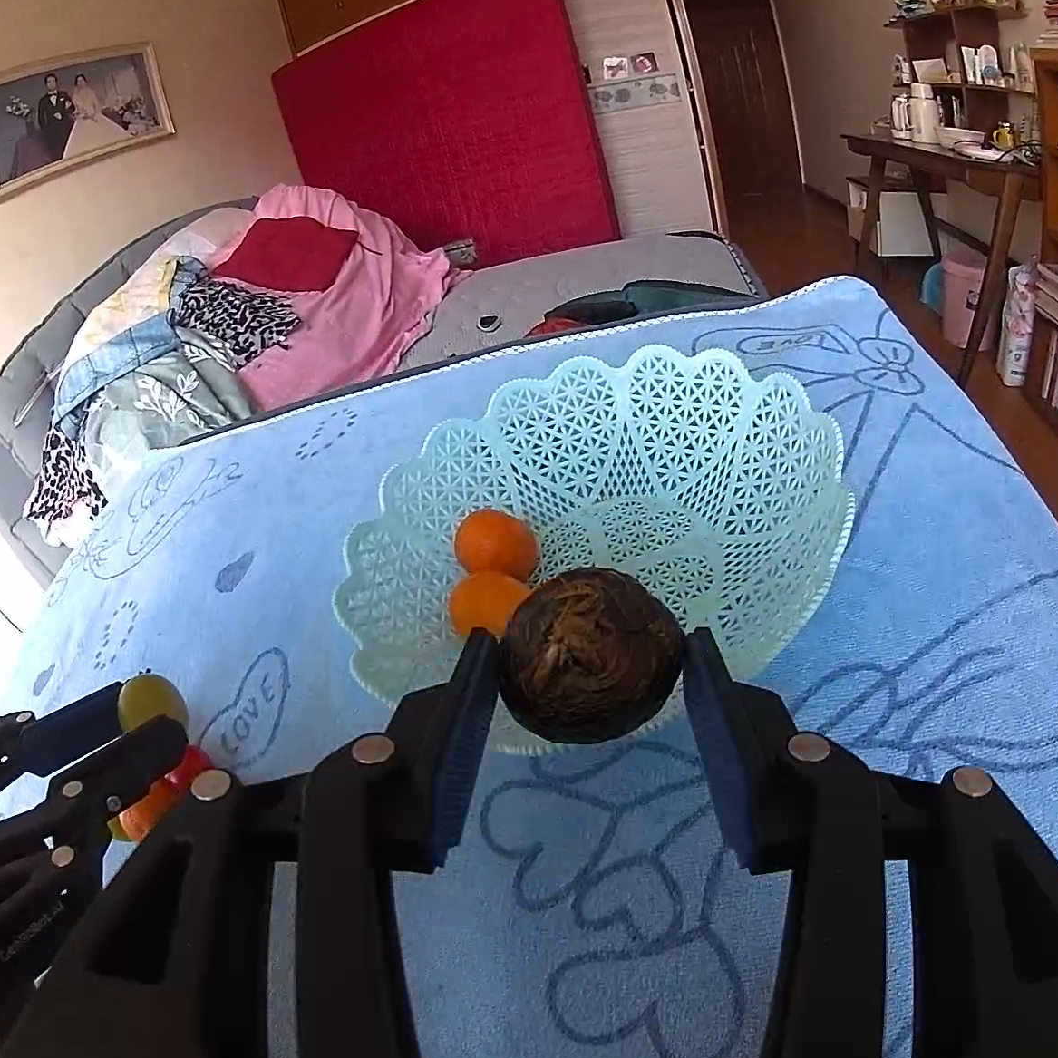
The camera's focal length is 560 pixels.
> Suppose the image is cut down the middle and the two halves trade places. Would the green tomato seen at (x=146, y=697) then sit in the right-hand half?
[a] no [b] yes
b
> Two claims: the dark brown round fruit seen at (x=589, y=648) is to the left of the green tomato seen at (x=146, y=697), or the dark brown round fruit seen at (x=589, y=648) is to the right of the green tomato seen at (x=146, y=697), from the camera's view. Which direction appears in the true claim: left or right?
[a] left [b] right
b
